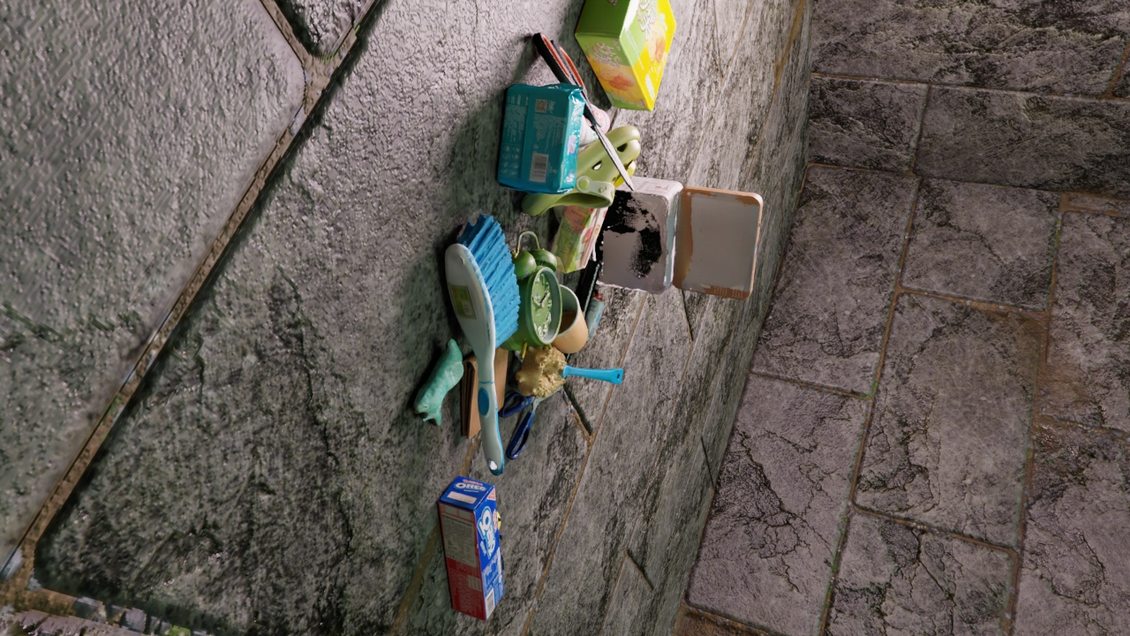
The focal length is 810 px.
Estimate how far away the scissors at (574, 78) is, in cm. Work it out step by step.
Opposite edges: (533, 34), (633, 186)
Actual size across the view ≈ 22.1 cm
Size in pixels = √((633 − 533)² + (186 − 34)²) = 182 px
Depth = focal length × actual size ÷ size in pixels = 810 × 22.1 ÷ 182 = 98.4 cm
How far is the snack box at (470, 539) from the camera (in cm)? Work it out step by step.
Opposite edges: (463, 475), (480, 618)
Actual size across the view ≈ 19.0 cm
Size in pixels = √((480 − 463)² + (618 − 475)²) = 144 px
Depth = focal length × actual size ÷ size in pixels = 810 × 19.0 ÷ 144 = 106.9 cm
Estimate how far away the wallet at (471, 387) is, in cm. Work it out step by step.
Opposite edges: (473, 355), (465, 437)
Actual size across the view ≈ 10.7 cm
Size in pixels = √((473 − 465)² + (437 − 355)²) = 82 px
Depth = focal length × actual size ÷ size in pixels = 810 × 10.7 ÷ 82 = 105.7 cm
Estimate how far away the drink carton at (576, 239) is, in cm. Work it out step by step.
Opposite edges: (571, 205), (571, 272)
Actual size across the view ≈ 9.6 cm
Size in pixels = 272 − 205 = 67 px
Depth = focal length × actual size ÷ size in pixels = 810 × 9.6 ÷ 67 = 116.1 cm
